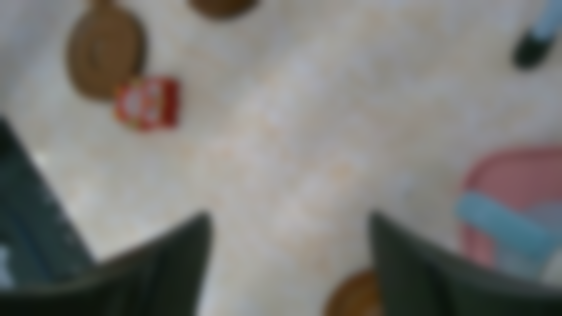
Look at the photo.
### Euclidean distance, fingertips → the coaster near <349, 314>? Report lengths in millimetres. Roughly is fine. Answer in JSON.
{"value_mm": 148}

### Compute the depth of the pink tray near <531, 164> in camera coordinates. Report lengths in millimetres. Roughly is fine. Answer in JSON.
{"value_mm": 222}

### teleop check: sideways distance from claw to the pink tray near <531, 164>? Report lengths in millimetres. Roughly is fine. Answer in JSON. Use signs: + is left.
{"left_mm": -171}

